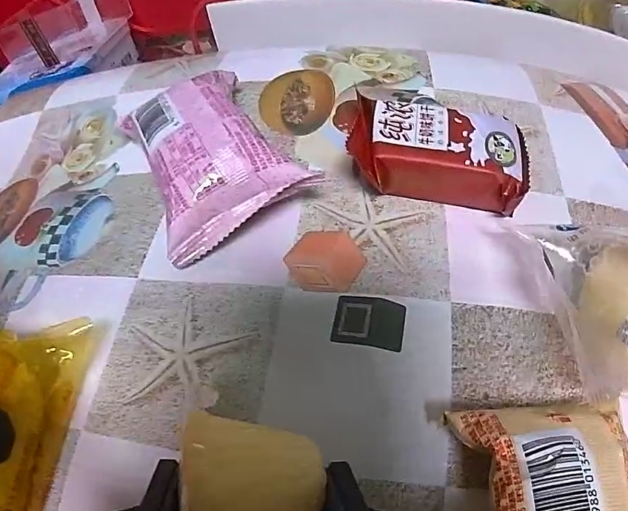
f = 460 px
closest to lens, the pink packet located at (211, 165) or the barcode located at (559, 498) = barcode
the small yellow jelly cup located at (252, 483) depth value (inches) = 3.5
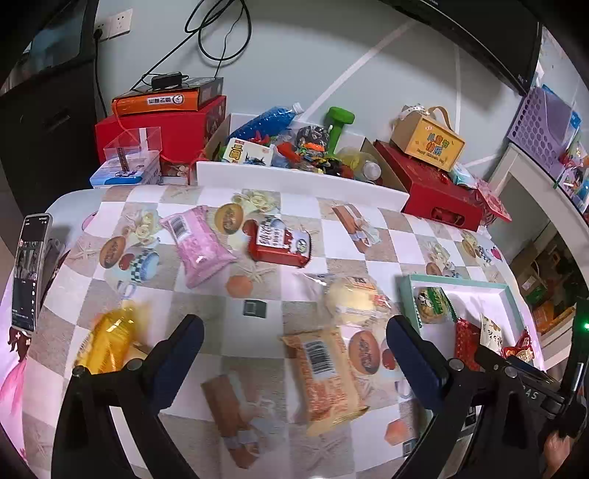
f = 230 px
closest to lens, the yellow handled box located at (426, 140) or the spot at pixel (130, 273) = spot at pixel (130, 273)
the red pack located at (279, 243) depth value (inches) = 10.4
